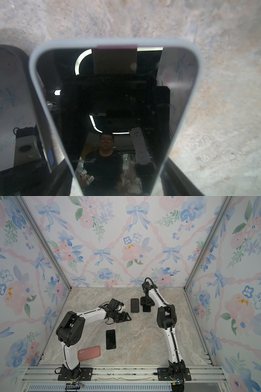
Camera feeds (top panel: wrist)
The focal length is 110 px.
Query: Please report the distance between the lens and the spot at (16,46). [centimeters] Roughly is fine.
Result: 8 centimeters
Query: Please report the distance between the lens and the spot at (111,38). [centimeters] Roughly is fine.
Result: 8 centimeters
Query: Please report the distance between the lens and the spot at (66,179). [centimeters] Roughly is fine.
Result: 7 centimeters
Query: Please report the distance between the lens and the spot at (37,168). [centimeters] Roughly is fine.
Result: 10 centimeters
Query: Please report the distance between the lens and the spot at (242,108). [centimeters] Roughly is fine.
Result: 12 centimeters
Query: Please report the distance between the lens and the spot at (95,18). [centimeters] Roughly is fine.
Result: 8 centimeters
